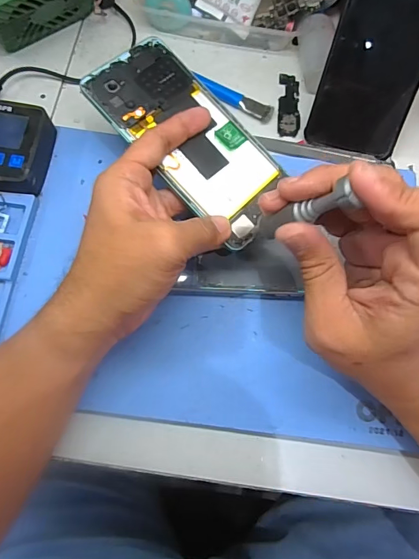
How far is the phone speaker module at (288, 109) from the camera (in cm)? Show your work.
Opposite edges: (289, 75), (289, 137)
Actual size across the view ≈ 5.9 cm
Size in pixels = 137 - 75 = 62 px
Focal length ≈ 420 px
Depth = focal length * actual size / size in pixels = 420 * 5.9 / 62 = 40.0 cm
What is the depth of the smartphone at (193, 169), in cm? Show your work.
Opposite edges: (95, 70), (253, 239)
Actual size across the view ≈ 16.8 cm
Size in pixels = sqrt((253 - 95)^2 + (239 - 70)^2) = 231 px
Depth = focal length * actual size / size in pixels = 420 * 16.8 / 231 = 30.5 cm
